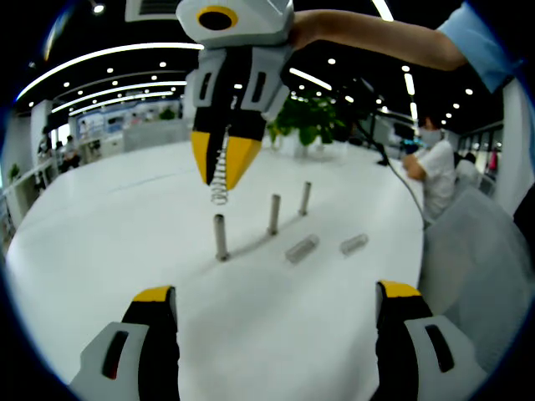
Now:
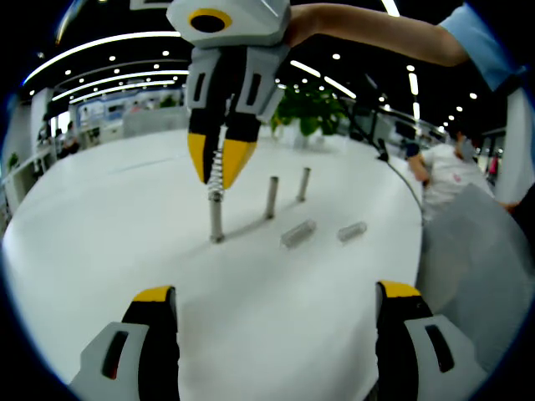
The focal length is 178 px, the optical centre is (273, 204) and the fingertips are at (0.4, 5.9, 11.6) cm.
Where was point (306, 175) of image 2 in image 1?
[307, 190]
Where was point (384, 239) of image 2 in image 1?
[386, 248]
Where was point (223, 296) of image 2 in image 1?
[229, 311]
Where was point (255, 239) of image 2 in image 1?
[259, 256]
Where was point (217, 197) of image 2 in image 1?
[221, 220]
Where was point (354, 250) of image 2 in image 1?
[355, 261]
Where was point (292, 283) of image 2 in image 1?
[296, 297]
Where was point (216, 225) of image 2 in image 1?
[220, 243]
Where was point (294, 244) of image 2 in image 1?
[297, 259]
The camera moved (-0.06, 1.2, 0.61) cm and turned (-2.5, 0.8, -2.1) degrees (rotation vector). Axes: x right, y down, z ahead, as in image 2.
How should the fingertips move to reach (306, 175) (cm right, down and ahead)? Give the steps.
Same point in image 1: (307, 190)
Lens distortion: small
With the camera's turn undone = (307, 190) rotated by (2.5, -0.8, 2.1) degrees = (305, 183)
Parallax in y = 183 - 175 = 8 px, too small to triangulate
Depth ≈ 28.1 cm
Right of the camera ≈ 5.4 cm
Down from the camera ≈ -4.7 cm
Offset = (right, down, depth) - fingertips = (5.4, -4.7, 28.1) - (0.4, 5.9, 11.6) = (5.0, -10.6, 16.5) cm
Is that point where the fingertips would close? no
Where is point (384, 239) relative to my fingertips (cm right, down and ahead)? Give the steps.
Same point in image 1: (386, 248)
Lens distortion: too large to triangulate
Depth ≈ 23.3 cm
Right of the camera ≈ 17.3 cm
Down from the camera ≈ 5.4 cm
Offset = (right, down, depth) - fingertips = (17.3, 5.4, 23.3) - (0.4, 5.9, 11.6) = (16.9, -0.5, 11.7) cm
Is that point where the fingertips would close? no
